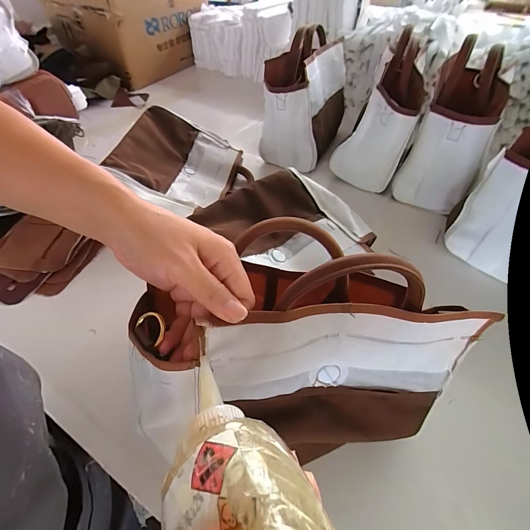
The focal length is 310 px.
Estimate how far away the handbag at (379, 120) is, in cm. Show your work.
Edges: (419, 40), (340, 179)
Real span ≈ 29.9 cm
Span in pixels = √((419 − 340)² + (179 − 40)²) = 160 px
Distance from the camera = focal length × real span / span in pixels = 310 × 29.9 / 160 = 57.9 cm
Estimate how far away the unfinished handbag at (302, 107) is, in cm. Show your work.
Edges: (311, 24), (301, 172)
Real span ≈ 32.1 cm
Span in pixels = √((311 − 301)² + (172 − 24)²) = 148 px
Distance from the camera = focal length × real span / span in pixels = 310 × 32.1 / 148 = 67.2 cm
